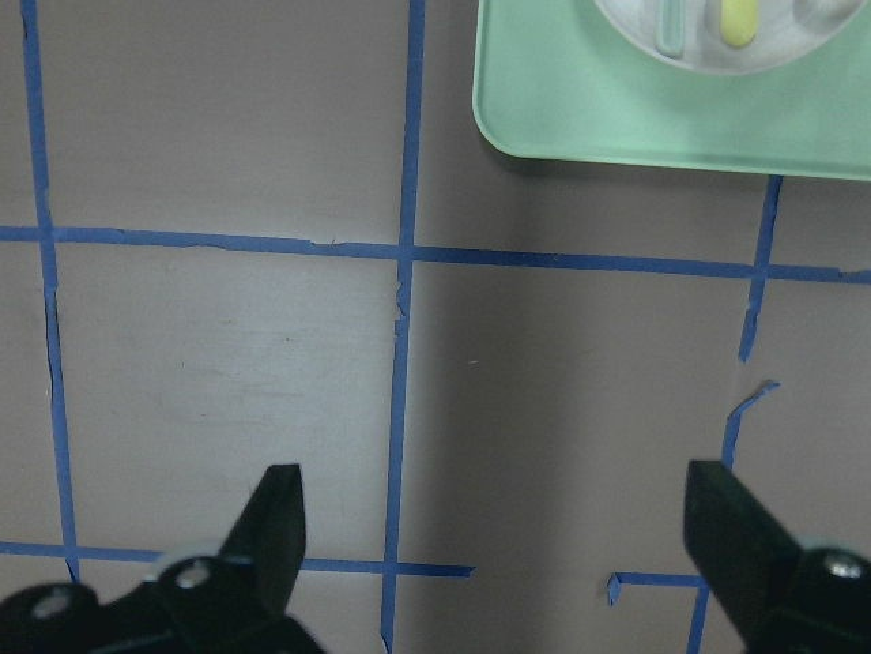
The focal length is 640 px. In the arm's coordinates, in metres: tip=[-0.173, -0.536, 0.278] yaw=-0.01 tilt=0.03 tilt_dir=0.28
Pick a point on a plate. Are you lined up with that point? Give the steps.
Plate: at (682, 33)
Going straight down, the gripper lands at: (461, 301)
Error right in the picture ~ 0.137 m
Error up in the picture ~ 0.166 m
Picture right, in the arm's axes = (cos(yaw), sin(yaw)) = (cos(-0.01), sin(-0.01)) = (1.000, -0.010)
Picture up, in the arm's axes = (-sin(yaw), cos(yaw)) = (0.010, 1.000)
Move = error right * picture right + error up * picture up = 0.137 * (1.000, -0.010) + 0.166 * (0.010, 1.000) = (0.139, 0.165) m
Target = tip + move = (-0.173, -0.536) + (0.139, 0.165) = (-0.034, -0.371) m
Distance to move = sqrt(0.139**2 + 0.165**2) = 0.216 m
Lined up (within 0.02 m)? 0.216 >= 0.02, so no
